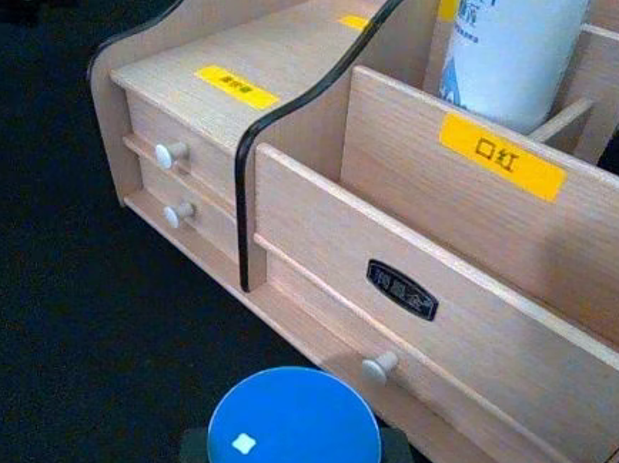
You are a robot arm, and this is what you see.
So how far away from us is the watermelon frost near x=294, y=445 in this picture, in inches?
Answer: Approx. 5.9 in.
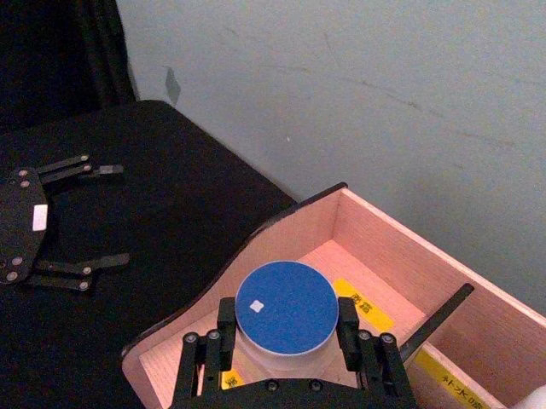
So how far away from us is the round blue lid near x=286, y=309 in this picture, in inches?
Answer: Approx. 5.9 in.
